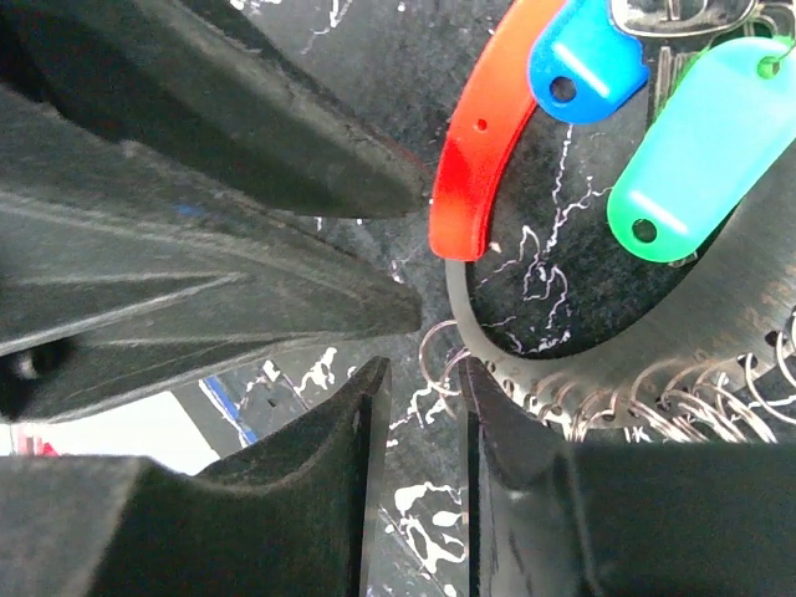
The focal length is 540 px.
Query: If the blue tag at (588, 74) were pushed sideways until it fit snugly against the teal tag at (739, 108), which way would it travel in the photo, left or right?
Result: right
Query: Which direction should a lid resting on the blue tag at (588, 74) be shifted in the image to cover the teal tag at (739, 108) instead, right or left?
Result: right
